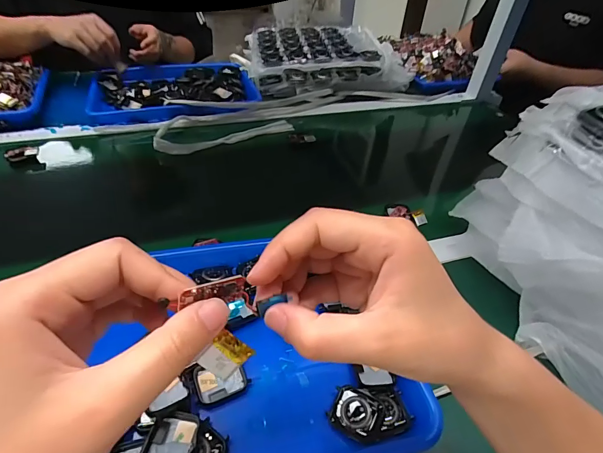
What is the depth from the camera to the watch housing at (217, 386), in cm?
32.3
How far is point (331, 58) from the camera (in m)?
0.836
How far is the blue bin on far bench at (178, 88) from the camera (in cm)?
75.7
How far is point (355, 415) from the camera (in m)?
0.302
